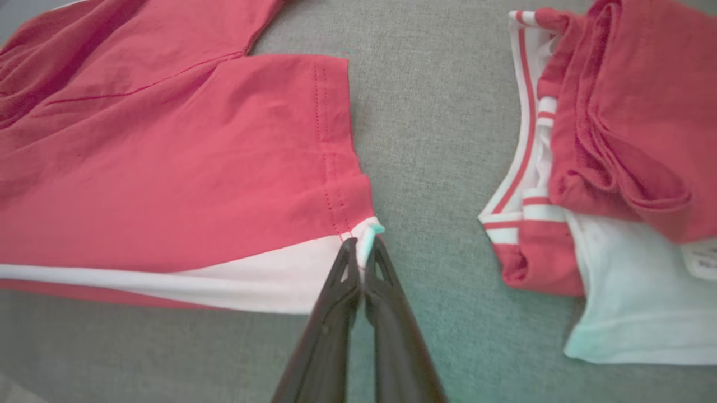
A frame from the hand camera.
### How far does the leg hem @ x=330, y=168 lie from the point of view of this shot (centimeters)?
The camera is 15 cm from the leg hem @ x=330, y=168.

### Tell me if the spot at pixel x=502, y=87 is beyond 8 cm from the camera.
yep

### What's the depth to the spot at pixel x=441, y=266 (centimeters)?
Its depth is about 14 cm.

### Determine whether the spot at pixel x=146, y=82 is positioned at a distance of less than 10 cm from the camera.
nope

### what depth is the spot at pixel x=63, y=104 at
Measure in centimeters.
Estimated at 19 cm.

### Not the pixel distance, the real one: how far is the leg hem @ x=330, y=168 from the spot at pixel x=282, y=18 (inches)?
Looks like 6 in.

